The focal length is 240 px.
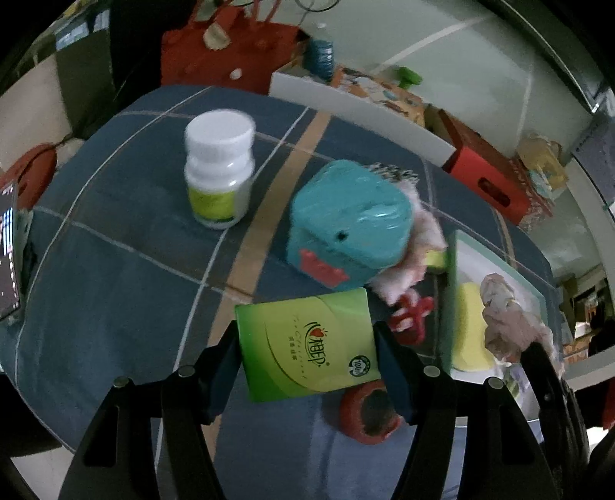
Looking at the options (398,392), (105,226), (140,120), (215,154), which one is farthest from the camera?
(140,120)

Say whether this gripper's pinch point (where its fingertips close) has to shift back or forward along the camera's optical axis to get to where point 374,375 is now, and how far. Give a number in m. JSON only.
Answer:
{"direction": "back", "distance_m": 0.031}

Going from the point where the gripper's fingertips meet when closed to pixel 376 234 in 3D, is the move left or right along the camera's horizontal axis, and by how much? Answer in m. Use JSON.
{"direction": "right", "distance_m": 0.046}

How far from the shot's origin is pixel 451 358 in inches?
7.12

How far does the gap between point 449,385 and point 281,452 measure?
0.149 meters

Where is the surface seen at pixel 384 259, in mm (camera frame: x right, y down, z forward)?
(50, -4, 147)

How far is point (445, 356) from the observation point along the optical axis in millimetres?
193

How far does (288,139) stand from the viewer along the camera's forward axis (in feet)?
0.980

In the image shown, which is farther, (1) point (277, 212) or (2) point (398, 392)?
(1) point (277, 212)

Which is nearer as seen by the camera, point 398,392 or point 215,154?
point 398,392

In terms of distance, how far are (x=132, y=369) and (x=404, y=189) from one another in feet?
0.949

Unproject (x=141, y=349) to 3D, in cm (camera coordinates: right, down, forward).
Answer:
(-13.4, 6.8, 14.9)

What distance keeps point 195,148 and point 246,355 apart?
0.138 metres

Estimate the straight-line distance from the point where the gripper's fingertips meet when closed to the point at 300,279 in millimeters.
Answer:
86

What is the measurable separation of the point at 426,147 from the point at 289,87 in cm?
30.7

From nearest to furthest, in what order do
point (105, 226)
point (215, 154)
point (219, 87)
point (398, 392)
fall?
point (398, 392), point (215, 154), point (105, 226), point (219, 87)

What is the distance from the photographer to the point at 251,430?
0.146m

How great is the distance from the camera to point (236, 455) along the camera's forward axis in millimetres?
132

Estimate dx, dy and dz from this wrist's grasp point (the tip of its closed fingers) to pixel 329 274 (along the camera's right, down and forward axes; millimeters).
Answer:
(19, -27, 57)

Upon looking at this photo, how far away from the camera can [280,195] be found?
251 mm

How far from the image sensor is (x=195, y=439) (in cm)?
4.5

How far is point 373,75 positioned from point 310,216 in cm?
69.1

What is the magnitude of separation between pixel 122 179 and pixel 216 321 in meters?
0.208

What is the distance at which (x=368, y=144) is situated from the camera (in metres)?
0.350

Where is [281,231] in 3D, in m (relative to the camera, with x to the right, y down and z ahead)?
(-0.025, -0.033, 0.232)

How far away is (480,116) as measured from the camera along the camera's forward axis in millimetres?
505

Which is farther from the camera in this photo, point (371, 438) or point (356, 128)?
point (356, 128)
